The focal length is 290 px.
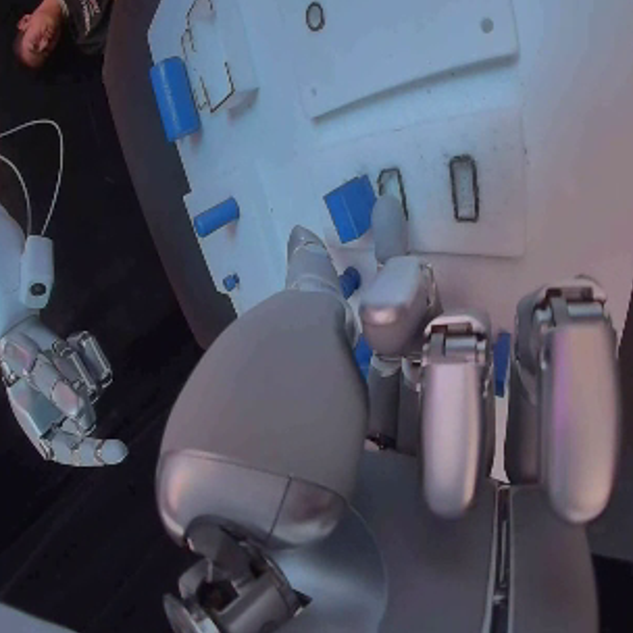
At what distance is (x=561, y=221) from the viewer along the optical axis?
88 millimetres

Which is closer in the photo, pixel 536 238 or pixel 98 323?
pixel 536 238

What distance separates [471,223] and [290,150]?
4.75 inches

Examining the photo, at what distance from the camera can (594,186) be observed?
72mm

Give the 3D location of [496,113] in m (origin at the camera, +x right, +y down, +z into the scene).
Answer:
(0.071, -0.064, 0.086)

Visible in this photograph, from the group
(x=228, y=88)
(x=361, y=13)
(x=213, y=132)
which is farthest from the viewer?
(x=213, y=132)

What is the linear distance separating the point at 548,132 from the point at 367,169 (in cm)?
8.8

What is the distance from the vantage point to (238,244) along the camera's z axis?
0.253 m

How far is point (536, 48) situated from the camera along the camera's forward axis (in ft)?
0.216

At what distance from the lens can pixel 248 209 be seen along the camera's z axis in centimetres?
22.0

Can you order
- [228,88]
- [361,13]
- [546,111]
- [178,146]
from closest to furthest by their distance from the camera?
1. [546,111]
2. [361,13]
3. [228,88]
4. [178,146]

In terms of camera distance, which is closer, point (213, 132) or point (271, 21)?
point (271, 21)

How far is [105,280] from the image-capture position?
2.780ft

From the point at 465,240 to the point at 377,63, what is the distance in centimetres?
7.8

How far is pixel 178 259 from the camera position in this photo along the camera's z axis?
440 millimetres

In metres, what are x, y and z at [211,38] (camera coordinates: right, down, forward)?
(-0.079, -0.153, 0.155)

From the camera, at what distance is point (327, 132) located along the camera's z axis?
14.9cm

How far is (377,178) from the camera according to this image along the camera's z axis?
13.4cm

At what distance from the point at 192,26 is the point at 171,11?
0.081 metres

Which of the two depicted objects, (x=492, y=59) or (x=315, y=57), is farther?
(x=315, y=57)

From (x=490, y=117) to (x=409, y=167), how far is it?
0.042m

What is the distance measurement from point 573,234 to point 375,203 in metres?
0.093

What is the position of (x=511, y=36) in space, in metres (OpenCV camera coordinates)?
(0.070, -0.082, 0.067)
